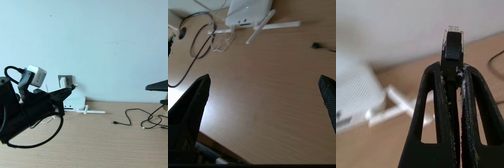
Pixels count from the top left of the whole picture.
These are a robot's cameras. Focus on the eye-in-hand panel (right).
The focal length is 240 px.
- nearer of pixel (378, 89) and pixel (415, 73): pixel (378, 89)
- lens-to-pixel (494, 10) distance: 626 millimeters
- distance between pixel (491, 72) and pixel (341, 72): 343 millimeters
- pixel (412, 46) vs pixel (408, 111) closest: pixel (408, 111)
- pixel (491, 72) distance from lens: 577 millimeters
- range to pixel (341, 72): 509 millimeters
